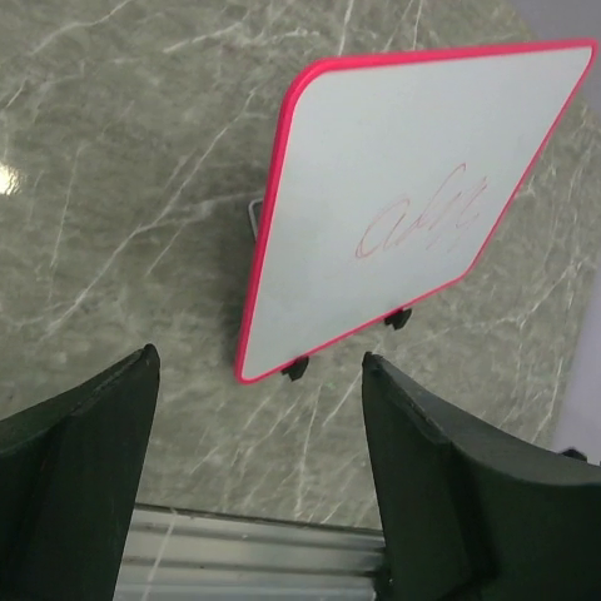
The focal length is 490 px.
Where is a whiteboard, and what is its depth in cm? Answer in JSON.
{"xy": [403, 153], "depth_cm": 35.0}
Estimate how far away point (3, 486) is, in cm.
6.6
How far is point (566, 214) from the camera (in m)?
0.78
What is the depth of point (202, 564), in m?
0.46
